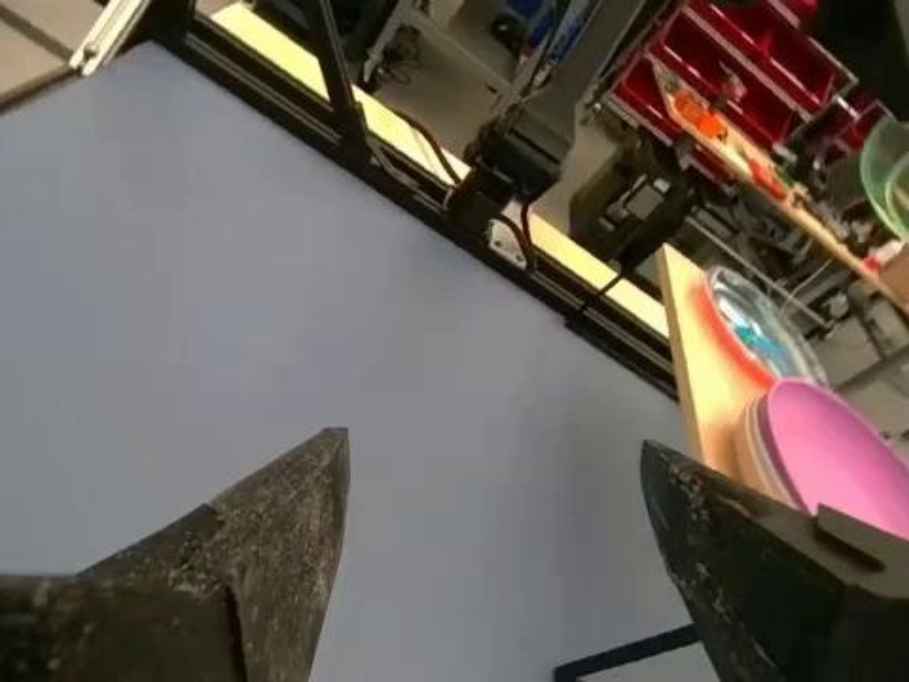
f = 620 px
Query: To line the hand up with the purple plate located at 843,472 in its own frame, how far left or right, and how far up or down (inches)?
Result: right 11.2 in / down 7.1 in
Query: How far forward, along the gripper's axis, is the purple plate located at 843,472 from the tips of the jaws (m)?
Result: 0.278 m
